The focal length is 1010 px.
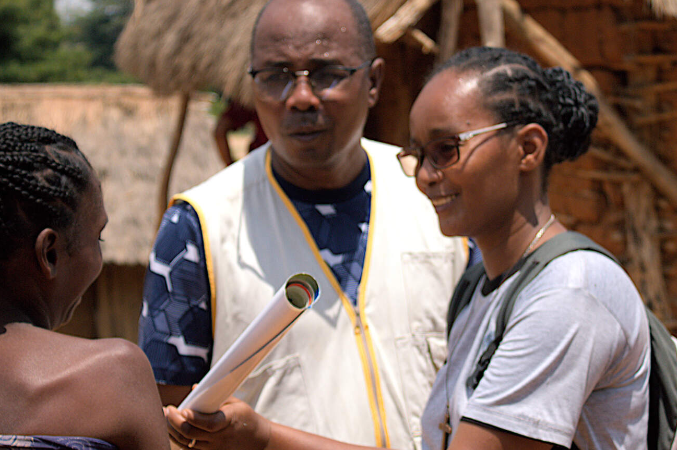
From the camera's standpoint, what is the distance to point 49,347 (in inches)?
54.0

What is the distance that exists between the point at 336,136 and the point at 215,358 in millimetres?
539

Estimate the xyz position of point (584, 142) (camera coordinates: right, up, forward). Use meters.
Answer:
(0.44, 0.15, 1.80)

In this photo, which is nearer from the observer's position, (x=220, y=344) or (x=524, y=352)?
(x=524, y=352)

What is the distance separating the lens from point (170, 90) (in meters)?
8.53

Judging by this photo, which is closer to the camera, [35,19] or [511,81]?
[511,81]

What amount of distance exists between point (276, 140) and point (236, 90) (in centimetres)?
510

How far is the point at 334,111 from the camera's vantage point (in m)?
2.17

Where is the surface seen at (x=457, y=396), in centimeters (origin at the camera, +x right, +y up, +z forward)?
(19, -28, 163)

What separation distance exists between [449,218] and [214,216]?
0.60 meters

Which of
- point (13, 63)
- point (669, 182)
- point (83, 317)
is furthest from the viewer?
point (13, 63)

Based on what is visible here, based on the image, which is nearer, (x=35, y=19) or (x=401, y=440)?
(x=401, y=440)

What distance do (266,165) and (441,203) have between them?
0.62 meters

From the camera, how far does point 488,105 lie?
169 cm

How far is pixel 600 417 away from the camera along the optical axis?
1.52m

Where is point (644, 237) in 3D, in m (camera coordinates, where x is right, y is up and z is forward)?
(1.93, -0.08, 6.35)

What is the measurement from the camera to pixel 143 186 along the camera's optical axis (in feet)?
44.0

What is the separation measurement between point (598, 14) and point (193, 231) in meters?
4.97

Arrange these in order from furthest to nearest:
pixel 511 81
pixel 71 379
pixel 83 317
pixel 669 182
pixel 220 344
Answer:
pixel 83 317
pixel 669 182
pixel 220 344
pixel 511 81
pixel 71 379

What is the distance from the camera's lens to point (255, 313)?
2.07 m

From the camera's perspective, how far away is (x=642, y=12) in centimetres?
641

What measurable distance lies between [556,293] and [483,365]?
0.16 meters

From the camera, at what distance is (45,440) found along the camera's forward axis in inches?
51.3
